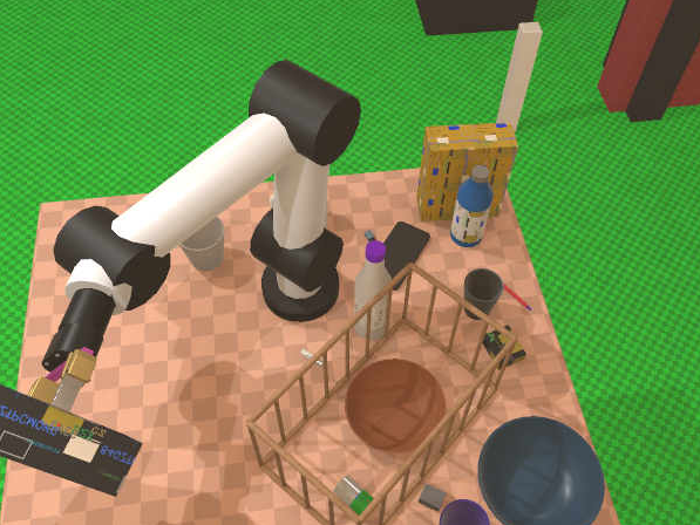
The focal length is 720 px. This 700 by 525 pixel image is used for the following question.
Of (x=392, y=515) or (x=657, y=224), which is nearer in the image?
(x=392, y=515)

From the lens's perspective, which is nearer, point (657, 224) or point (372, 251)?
point (372, 251)

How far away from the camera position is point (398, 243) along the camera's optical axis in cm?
135.0

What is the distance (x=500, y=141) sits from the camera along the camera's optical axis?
1.24 meters

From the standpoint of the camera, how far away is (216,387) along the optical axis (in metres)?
1.19

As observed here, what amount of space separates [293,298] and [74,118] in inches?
72.65

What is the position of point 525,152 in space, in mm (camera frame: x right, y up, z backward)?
(659, 411, -2656)

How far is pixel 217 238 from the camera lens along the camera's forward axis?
1329 mm

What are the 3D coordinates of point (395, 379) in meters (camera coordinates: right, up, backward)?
(0.076, -0.194, -1.186)

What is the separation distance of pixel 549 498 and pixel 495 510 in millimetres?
100

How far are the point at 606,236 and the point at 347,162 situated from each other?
0.95 metres

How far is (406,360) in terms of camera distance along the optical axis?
3.858 ft

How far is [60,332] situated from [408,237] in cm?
66.0

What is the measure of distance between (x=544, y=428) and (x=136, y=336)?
69.5 cm

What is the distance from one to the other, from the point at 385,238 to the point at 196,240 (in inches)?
13.77

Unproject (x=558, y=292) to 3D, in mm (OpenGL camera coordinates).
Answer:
(681, -97, -2304)

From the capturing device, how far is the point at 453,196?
133.3 centimetres

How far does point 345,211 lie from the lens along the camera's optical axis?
55.25 inches

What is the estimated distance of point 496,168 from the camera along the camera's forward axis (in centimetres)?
127.8

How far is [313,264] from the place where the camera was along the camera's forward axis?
44.76 inches
